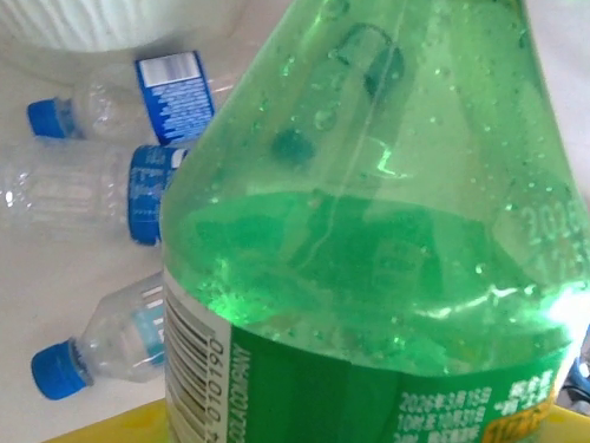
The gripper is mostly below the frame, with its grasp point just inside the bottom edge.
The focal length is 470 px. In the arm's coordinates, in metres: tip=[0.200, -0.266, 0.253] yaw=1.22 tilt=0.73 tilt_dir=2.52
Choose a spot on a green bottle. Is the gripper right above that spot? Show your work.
Green bottle: at (415, 385)
Going straight down, the gripper lands at: (341, 421)
Error right in the picture ≈ -0.004 m
Error up in the picture ≈ 0.008 m
Picture right, in the arm's axes = (cos(yaw), sin(yaw)) = (cos(1.22), sin(1.22)) = (0.344, 0.939)
Picture up, in the arm's axes = (-sin(yaw), cos(yaw)) = (-0.939, 0.344)
Move = error right · picture right + error up · picture up = -0.004 · (0.344, 0.939) + 0.008 · (-0.939, 0.344) = (-0.009, -0.001) m
Target = tip + move = (0.200, -0.266) + (-0.009, -0.001) = (0.191, -0.267) m
Length of the move = √((-0.009)² + (-0.001)²) = 0.009 m
Lined up (within 0.02 m)? 0.009 < 0.02, so yes
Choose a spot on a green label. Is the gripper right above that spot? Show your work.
Green label: at (292, 438)
Going straight down, the gripper lands at: (341, 421)
Error right in the picture ≈ -0.016 m
Error up in the picture ≈ 0.003 m
Picture right, in the arm's axes = (cos(yaw), sin(yaw)) = (cos(1.22), sin(1.22)) = (0.344, 0.939)
Picture up, in the arm's axes = (-sin(yaw), cos(yaw)) = (-0.939, 0.344)
Move = error right · picture right + error up · picture up = -0.016 · (0.344, 0.939) + 0.003 · (-0.939, 0.344) = (-0.008, -0.014) m
Target = tip + move = (0.200, -0.266) + (-0.008, -0.014) = (0.192, -0.280) m
Length of the move = √((-0.008)² + (-0.014)²) = 0.016 m
Lined up (within 0.02 m)? 0.016 < 0.02, so yes
